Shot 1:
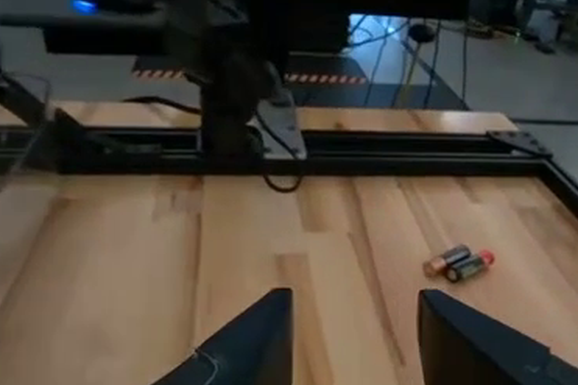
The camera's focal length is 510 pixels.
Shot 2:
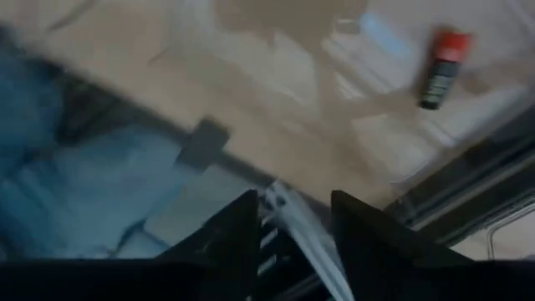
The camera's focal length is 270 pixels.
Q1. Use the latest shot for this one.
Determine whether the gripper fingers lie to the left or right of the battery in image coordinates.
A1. Left.

